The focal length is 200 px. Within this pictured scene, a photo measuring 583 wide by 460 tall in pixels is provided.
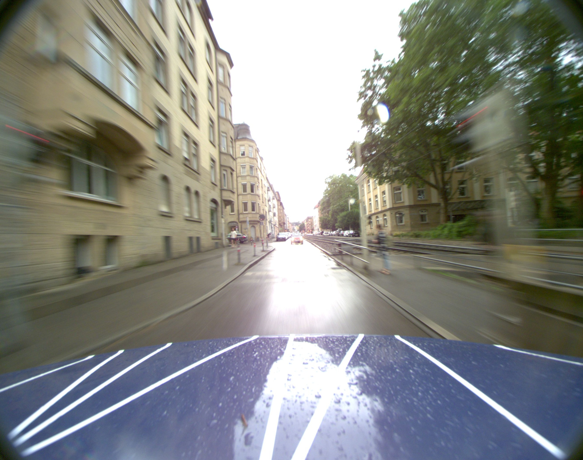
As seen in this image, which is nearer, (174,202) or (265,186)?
(174,202)

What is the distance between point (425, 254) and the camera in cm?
1465

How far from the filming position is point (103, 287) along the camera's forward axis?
617 cm

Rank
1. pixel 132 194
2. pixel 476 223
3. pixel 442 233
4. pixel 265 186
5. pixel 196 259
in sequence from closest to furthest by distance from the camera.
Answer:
pixel 132 194 → pixel 196 259 → pixel 476 223 → pixel 442 233 → pixel 265 186

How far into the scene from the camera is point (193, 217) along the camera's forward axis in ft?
42.9

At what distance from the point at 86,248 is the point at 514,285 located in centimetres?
1009

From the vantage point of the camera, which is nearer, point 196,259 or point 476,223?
point 196,259

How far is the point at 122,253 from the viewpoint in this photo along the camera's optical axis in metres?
7.60

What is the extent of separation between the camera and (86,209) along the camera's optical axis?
642cm

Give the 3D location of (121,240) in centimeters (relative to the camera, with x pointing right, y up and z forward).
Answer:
(-639, -31, 764)

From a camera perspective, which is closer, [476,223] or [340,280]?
[340,280]

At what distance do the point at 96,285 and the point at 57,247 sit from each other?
1543mm

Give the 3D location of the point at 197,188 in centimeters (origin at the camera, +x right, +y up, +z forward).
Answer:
(-644, 295, 1392)

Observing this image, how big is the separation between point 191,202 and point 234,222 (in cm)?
2260

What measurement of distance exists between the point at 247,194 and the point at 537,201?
40648mm

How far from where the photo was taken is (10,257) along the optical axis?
15.2ft

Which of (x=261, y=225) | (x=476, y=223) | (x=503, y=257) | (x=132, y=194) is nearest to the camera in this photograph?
(x=503, y=257)

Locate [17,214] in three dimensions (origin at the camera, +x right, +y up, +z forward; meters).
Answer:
(-6.45, 0.41, 4.80)

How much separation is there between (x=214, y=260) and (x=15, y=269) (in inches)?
276

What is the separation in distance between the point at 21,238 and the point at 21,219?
17.9 inches

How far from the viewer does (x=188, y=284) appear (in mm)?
7914

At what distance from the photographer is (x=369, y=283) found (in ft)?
20.3

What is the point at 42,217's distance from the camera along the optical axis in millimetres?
5255
